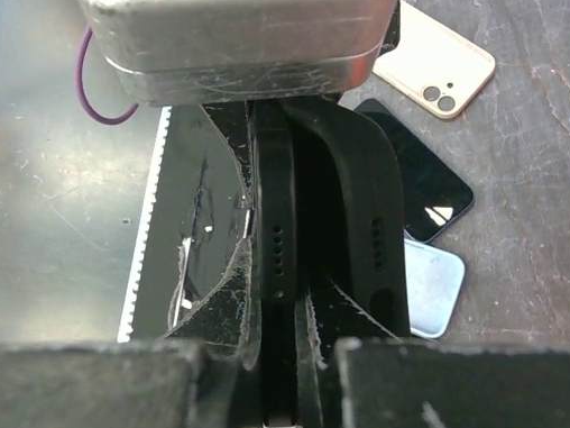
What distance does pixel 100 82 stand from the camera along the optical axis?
0.595 meters

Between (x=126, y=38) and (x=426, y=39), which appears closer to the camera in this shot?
(x=126, y=38)

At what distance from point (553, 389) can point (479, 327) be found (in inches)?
16.65

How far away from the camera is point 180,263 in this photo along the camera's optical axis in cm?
51.4

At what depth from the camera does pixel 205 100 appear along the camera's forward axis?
0.076 metres

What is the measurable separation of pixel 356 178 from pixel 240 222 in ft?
1.358

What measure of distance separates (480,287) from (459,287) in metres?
0.019

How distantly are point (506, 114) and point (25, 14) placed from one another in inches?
25.01

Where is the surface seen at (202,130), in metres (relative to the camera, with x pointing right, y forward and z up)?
(-0.091, 0.536, 0.093)

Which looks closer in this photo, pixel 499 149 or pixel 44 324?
pixel 499 149

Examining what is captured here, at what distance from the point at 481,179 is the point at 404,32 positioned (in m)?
0.170

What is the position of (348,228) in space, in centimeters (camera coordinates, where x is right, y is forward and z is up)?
(1.2, 9.3, -0.3)

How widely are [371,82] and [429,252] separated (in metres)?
0.182

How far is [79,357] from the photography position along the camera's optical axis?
0.035 metres

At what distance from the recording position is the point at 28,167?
60.3 cm

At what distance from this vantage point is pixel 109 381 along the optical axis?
0.111 feet

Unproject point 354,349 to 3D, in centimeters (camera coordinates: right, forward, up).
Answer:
(0.5, 3.5, -1.0)

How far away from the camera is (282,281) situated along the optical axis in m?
0.093

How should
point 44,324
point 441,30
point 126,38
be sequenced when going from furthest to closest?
point 44,324
point 441,30
point 126,38

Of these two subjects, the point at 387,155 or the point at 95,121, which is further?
the point at 95,121

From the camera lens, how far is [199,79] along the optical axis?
0.229ft

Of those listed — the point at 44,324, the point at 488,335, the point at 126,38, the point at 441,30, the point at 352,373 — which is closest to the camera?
the point at 352,373

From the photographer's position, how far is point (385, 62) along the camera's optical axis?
48.5 centimetres
